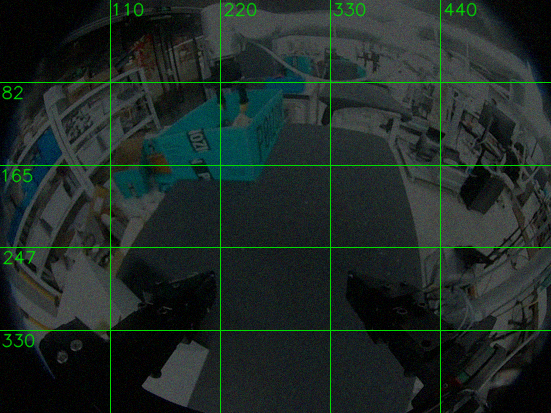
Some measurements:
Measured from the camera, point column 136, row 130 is 1455 mm away.
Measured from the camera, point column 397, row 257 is 305 mm away.
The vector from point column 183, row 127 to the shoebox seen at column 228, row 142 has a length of 258 mm.
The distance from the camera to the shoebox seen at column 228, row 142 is 385 mm.
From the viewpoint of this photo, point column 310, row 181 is 460 mm away.
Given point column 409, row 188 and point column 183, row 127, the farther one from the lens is point column 409, row 188.
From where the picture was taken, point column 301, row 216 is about 390 mm away.
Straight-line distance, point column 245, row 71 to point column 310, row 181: 1530 mm.
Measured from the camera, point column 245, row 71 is 1289 mm away.
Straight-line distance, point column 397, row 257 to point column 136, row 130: 2466 mm.
